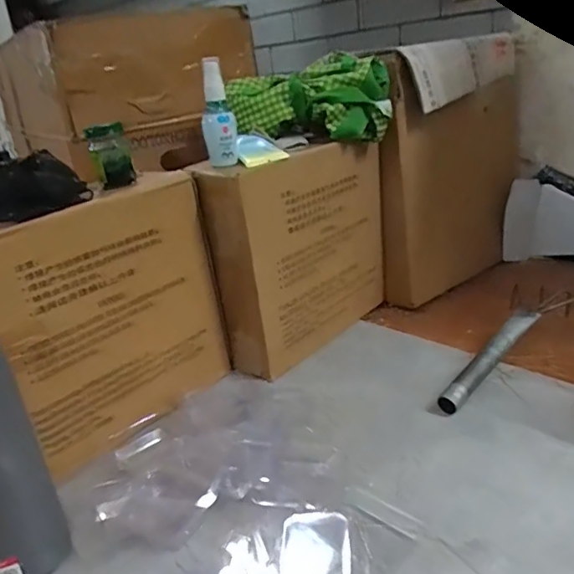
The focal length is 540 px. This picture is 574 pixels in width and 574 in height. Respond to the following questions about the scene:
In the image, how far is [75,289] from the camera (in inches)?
21.90

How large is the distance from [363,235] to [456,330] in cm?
19.7

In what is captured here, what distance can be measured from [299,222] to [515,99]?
1.756 ft

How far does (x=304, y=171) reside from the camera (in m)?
0.688

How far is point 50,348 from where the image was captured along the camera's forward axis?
0.543m

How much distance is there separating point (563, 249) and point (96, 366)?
82.2cm

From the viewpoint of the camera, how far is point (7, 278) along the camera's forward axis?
494mm

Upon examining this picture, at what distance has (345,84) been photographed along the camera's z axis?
70.9 cm

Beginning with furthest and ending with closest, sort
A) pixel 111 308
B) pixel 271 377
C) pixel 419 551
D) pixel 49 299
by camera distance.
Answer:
pixel 271 377
pixel 111 308
pixel 49 299
pixel 419 551

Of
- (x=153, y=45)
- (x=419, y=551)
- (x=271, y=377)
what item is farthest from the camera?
(x=153, y=45)

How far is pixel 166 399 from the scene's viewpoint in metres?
0.660

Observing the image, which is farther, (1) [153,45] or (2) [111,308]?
(1) [153,45]

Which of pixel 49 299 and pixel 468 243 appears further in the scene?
pixel 468 243

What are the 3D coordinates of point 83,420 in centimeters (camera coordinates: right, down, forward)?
(-22.3, 14.6, 59.2)

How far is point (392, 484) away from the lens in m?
0.514

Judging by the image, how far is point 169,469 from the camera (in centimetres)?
54.5

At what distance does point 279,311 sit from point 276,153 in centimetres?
19.8

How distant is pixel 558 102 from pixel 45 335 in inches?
34.78

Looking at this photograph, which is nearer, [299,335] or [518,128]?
[299,335]

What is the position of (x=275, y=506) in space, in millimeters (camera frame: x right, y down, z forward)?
(-10, 200, 491)

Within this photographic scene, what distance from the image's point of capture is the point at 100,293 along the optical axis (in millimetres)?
578

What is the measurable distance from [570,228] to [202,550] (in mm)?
822

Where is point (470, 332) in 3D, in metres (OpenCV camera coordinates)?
(0.270, 0.067, 0.795)
